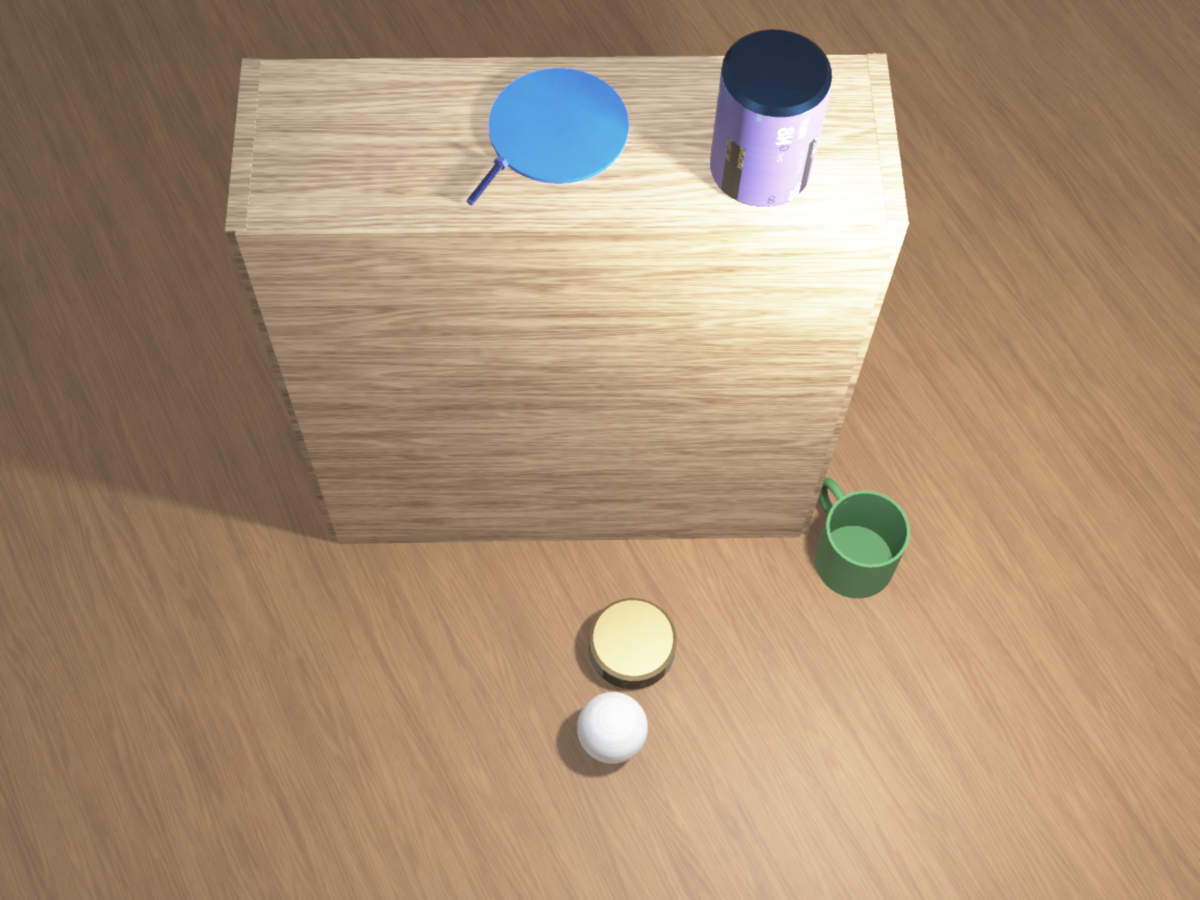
Find which of point (801, 186) and the mug at pixel (861, 539) lies farther from the camera.
mug at pixel (861, 539)
I want to know how far the ball at pixel (612, 727) is from the camera. (Unit: meters)
1.47
Range to the can at pixel (769, 116), in meters?
1.04
camera to point (409, 894) distance pls
(Unit: meters)
1.46
Tell me which of point (187, 584) and point (181, 4) sits nearer to the lens.
point (187, 584)
